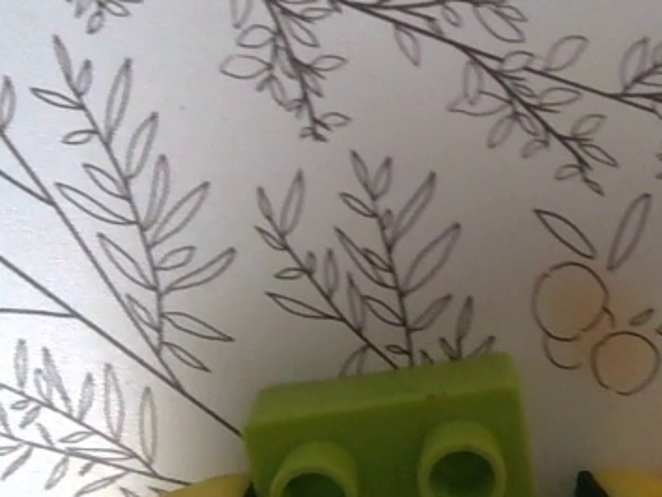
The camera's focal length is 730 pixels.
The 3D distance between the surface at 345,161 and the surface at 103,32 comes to 3 centimeters.
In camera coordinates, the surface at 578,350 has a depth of 9 centimeters.
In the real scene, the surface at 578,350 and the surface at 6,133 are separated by 7 centimeters, point to point.
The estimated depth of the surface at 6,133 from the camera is 9 centimeters.
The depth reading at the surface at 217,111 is 9 centimeters.
